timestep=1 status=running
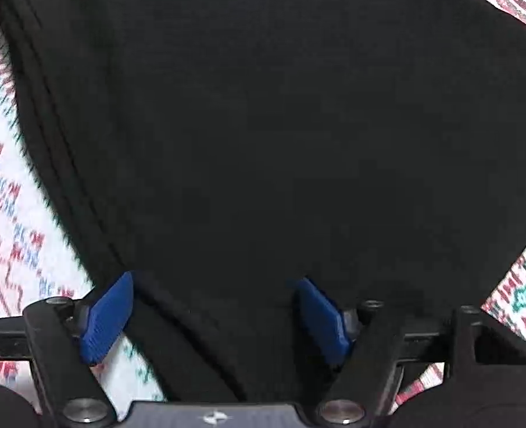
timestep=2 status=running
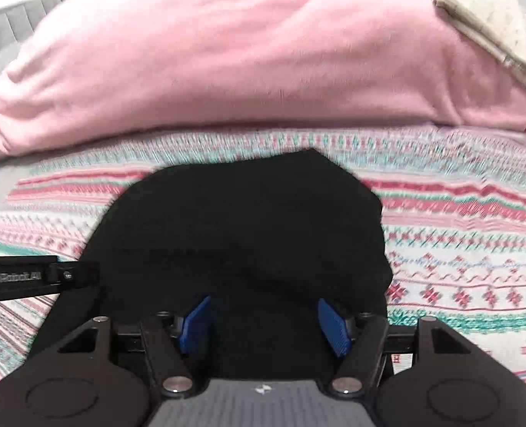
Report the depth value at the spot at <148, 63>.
That's 35.3 centimeters.
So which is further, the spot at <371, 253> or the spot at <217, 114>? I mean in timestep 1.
The spot at <217, 114> lies farther out.
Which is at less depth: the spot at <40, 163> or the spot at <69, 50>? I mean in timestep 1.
The spot at <40, 163>.
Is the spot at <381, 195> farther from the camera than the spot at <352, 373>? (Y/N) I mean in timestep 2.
Y.
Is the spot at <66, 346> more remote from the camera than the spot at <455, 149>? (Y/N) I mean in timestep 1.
N.
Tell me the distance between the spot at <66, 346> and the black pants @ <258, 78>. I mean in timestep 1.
Best guess: 15.2 centimeters.
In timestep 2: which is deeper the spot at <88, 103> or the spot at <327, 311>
the spot at <88, 103>
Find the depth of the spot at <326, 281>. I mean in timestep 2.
15.6 centimeters.
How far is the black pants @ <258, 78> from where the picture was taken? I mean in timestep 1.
19.3 centimeters from the camera.
